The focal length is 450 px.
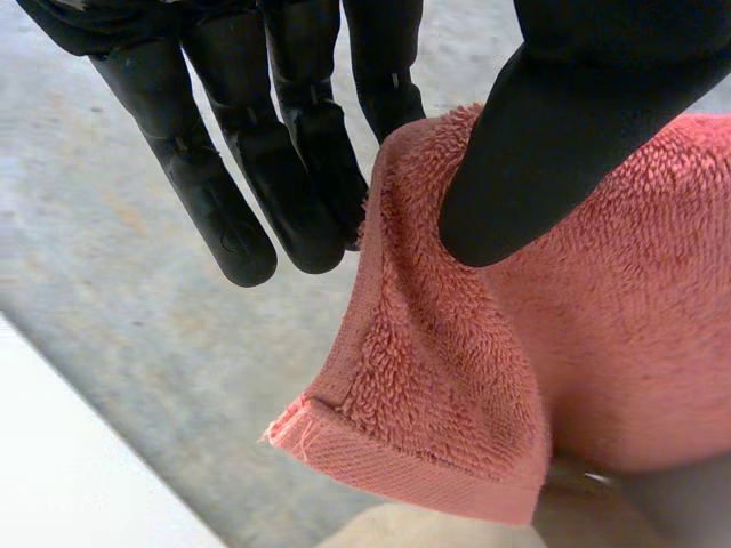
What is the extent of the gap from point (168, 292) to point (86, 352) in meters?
0.143

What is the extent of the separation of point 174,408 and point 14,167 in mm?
424

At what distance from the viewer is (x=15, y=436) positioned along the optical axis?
60.1 centimetres

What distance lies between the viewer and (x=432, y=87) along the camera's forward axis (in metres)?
0.694

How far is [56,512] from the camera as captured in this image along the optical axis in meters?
0.589

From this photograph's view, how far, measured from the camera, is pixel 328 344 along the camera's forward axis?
655 millimetres

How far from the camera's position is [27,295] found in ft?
2.096

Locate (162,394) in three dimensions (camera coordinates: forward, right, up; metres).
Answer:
(0.638, -0.291, -0.167)

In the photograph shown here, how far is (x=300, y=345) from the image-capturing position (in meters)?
0.653

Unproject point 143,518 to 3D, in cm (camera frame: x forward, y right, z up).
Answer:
(59.8, -30.1, -32.5)

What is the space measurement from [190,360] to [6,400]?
0.809ft

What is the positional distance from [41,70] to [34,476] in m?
0.582

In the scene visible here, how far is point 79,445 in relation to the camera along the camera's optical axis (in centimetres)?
61.2

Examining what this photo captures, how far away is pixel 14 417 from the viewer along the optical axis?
60.5cm

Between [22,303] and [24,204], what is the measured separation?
0.143 m

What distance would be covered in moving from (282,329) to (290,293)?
0.173 feet

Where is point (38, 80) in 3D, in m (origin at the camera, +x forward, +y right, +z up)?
(0.661, -0.488, 0.294)

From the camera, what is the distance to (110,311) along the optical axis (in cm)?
64.3
